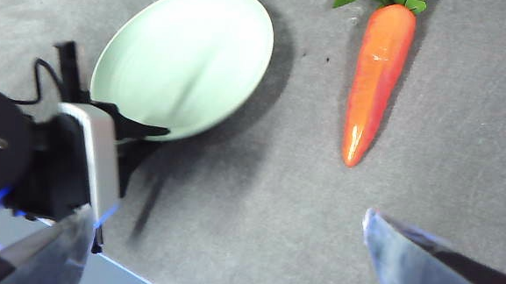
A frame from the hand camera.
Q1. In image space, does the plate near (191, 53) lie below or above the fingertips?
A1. above

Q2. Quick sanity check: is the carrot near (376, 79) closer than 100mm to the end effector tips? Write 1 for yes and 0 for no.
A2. 0

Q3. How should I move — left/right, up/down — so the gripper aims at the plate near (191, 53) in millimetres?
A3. 44mm left; 8mm up

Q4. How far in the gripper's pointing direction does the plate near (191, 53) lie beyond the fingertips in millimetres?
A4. ~324mm

